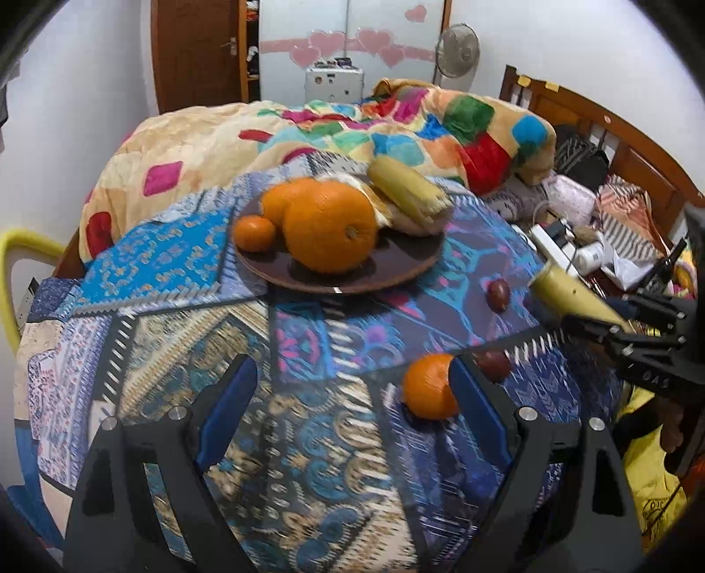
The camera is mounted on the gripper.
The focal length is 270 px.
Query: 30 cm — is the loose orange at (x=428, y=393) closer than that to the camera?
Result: yes
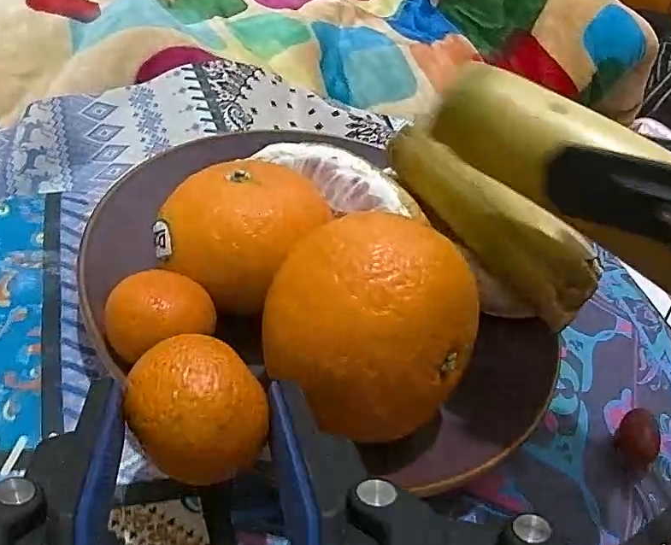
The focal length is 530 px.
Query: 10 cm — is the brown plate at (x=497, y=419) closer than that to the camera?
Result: no
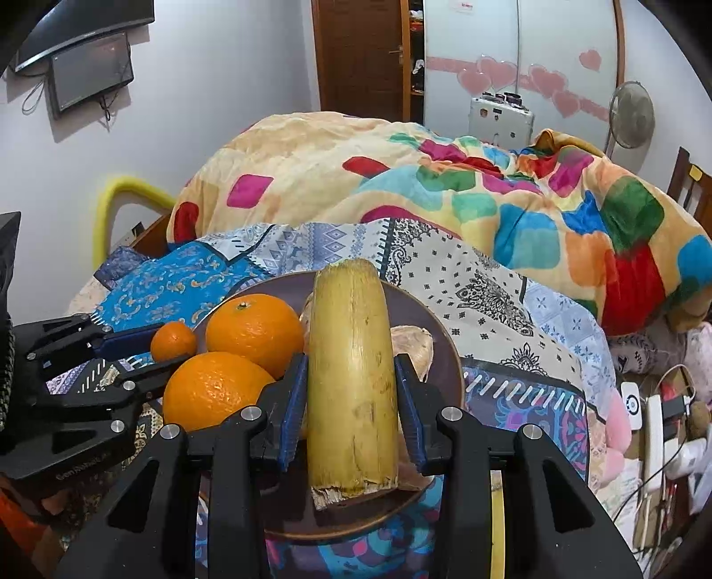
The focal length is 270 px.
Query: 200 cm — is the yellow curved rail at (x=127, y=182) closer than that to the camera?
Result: yes
